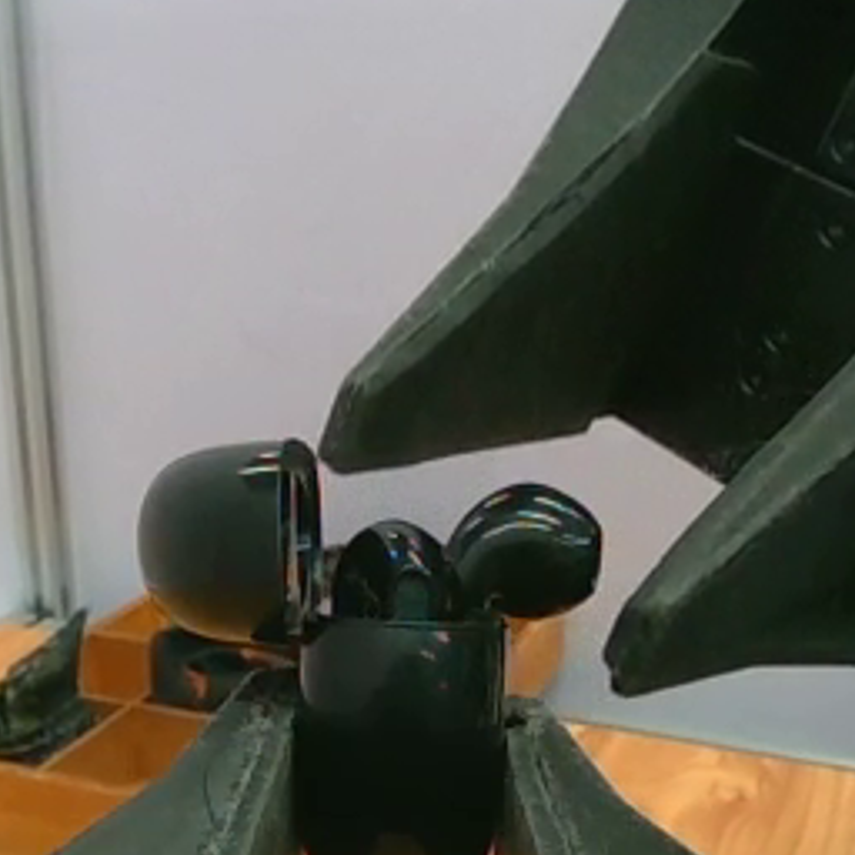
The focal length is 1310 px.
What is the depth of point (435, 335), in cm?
16.3
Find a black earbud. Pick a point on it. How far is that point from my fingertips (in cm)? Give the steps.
Where the fingertips would meet: pixel (398, 712), depth ≈ 14.9 cm
Black earbud: pixel (522, 552), depth ≈ 13.4 cm
Forward = object depth - fingertip depth = 13.4 - 14.9 = -1.5 cm
Right of the fingertips ≈ 1.3 cm
Down from the fingertips ≈ -1.8 cm
Distance = √(forward² + right² + down²) = √((-1.5)² + 1.3² + (-1.8)²) = 2.7 cm
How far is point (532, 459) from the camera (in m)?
0.864
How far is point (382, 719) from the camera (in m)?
0.119
